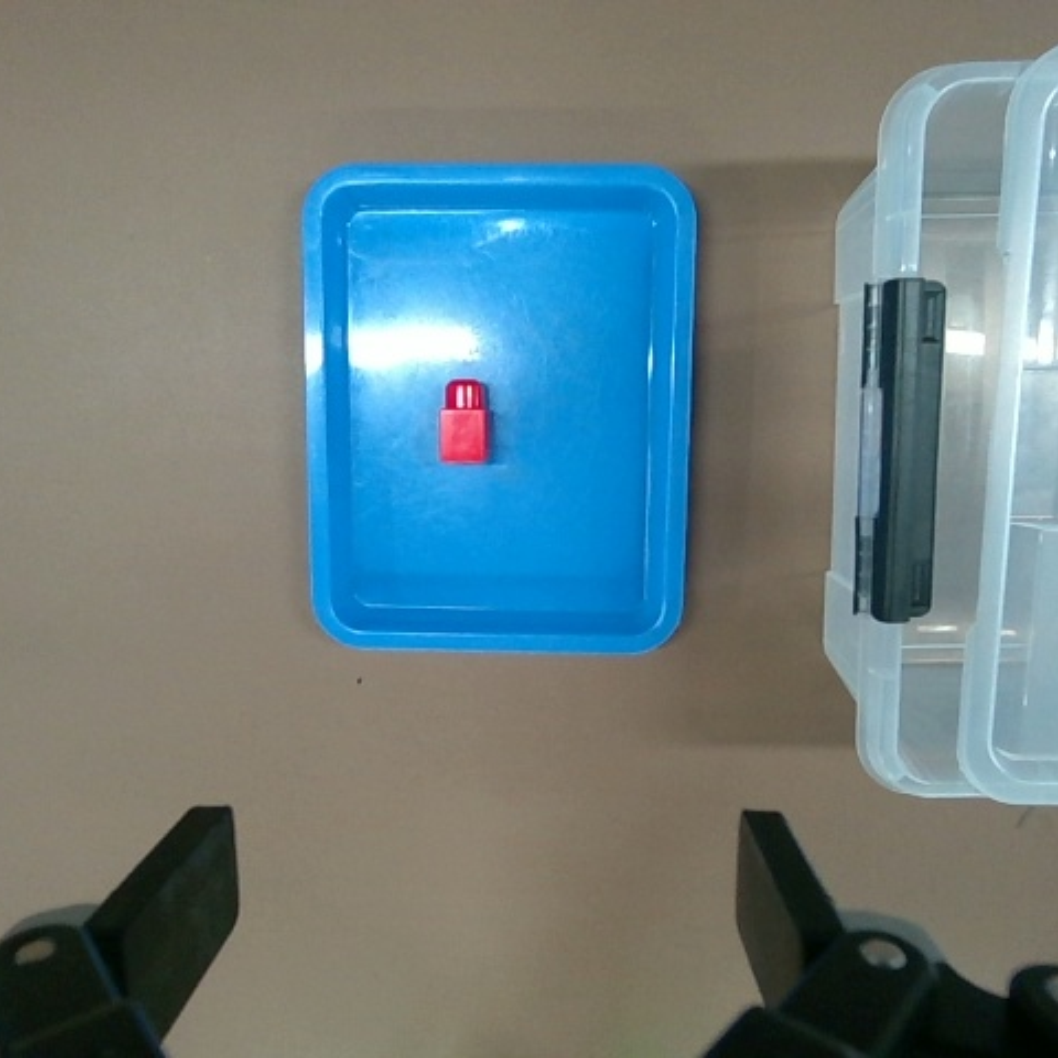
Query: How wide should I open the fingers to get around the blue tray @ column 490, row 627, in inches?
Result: 10.5 inches.
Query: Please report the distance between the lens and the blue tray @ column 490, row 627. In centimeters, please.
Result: 62.8 centimeters.
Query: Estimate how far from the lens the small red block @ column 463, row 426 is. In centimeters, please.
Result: 58.9 centimeters.
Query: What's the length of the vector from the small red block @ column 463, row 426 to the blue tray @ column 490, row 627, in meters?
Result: 0.148 meters.
